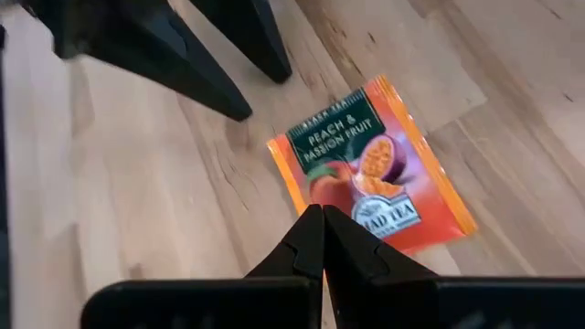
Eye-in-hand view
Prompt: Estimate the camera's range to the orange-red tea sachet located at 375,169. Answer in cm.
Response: Roughly 12.8 cm.

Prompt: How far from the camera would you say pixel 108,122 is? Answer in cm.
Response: Roughly 22.9 cm.

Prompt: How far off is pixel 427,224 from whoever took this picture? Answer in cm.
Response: Roughly 11.7 cm.

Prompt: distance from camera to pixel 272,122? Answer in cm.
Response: Roughly 16.2 cm.

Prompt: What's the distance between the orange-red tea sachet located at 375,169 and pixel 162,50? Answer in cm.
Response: Roughly 10.0 cm.

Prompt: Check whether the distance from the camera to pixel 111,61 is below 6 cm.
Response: No.

